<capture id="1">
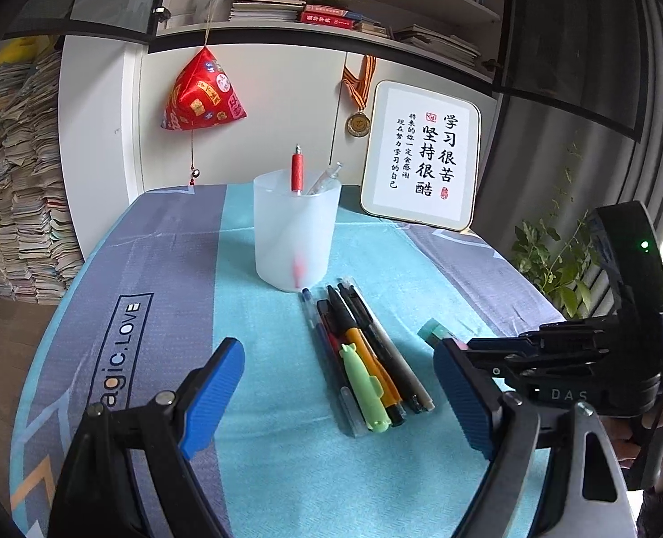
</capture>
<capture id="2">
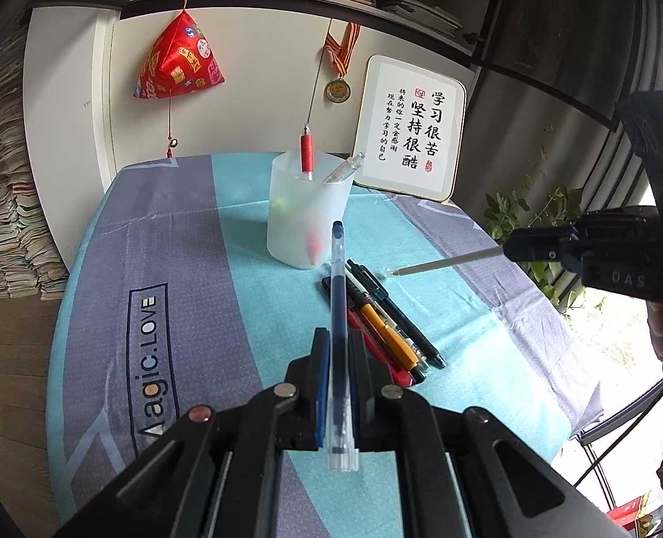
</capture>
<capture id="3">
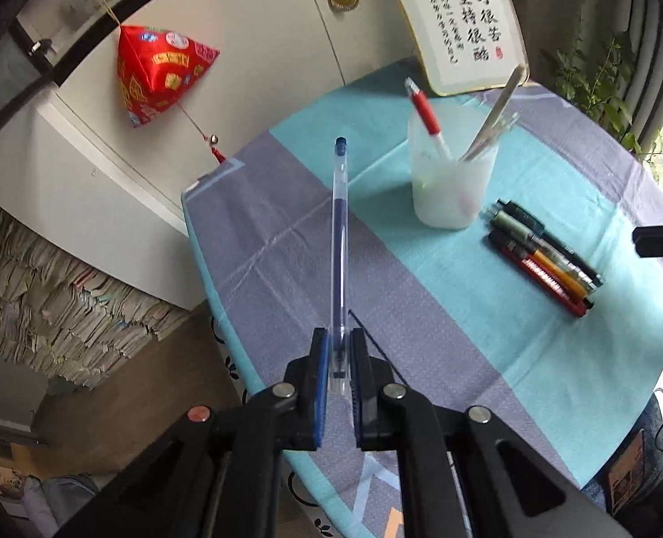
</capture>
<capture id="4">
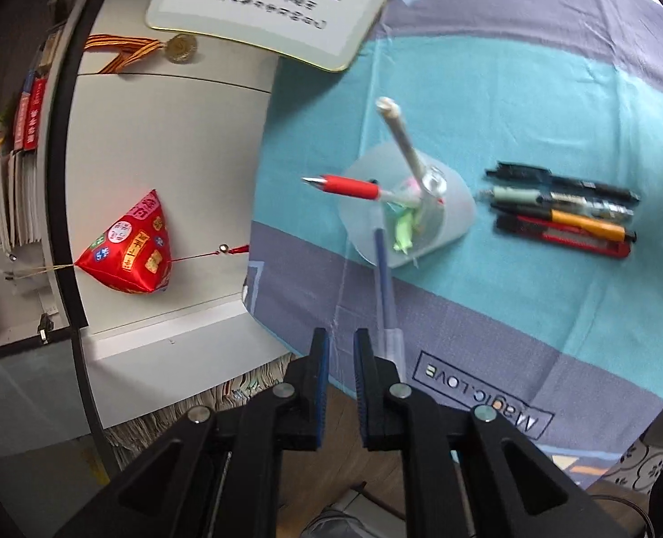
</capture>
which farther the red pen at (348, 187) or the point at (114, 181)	point at (114, 181)
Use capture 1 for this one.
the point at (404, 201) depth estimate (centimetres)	41.7
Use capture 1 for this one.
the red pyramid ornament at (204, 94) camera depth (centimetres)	41.8
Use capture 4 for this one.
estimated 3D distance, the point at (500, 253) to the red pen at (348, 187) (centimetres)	14.2
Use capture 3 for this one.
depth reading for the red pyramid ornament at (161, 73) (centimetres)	25.7
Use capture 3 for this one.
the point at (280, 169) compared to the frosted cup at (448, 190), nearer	frosted cup at (448, 190)
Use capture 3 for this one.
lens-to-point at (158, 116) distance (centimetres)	41.3
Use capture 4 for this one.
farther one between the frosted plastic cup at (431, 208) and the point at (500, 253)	point at (500, 253)
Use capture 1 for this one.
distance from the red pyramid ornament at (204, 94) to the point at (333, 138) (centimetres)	35.4
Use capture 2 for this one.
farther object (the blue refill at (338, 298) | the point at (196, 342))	point at (196, 342)
